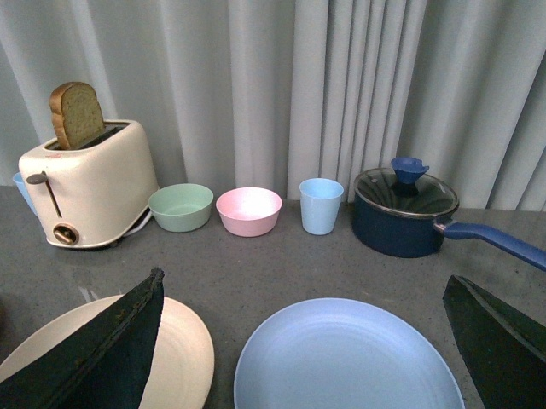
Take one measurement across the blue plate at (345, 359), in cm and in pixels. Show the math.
Real size ≈ 21.2 cm
Opposite edges: (241, 353), (438, 353)
Size in the image = 438 - 241 = 197 px
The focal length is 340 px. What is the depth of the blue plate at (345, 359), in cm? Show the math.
Distance = focal length × real size / size in the image = 340 × 21.2 / 197 = 36.6 cm
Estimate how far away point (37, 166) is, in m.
0.476
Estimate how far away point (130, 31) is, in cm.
59.3
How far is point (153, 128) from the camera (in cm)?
68.4
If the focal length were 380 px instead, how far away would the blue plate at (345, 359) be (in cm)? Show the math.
Distance = focal length × real size / size in the image = 380 × 21.2 / 197 = 40.9 cm
